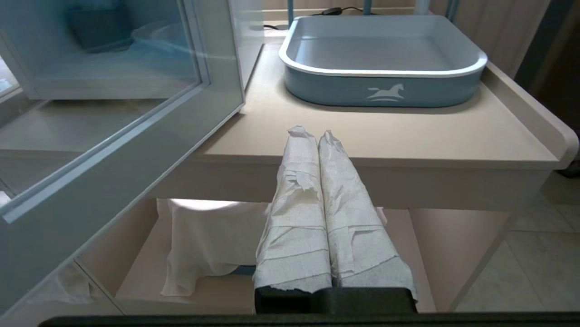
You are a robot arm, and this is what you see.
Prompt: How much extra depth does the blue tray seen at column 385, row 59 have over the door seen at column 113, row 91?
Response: 13.6 centimetres more distance.

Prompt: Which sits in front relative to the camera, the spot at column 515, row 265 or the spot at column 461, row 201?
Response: The spot at column 461, row 201, it seems.

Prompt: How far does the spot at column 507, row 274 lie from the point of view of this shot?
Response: The depth is 123.2 centimetres.

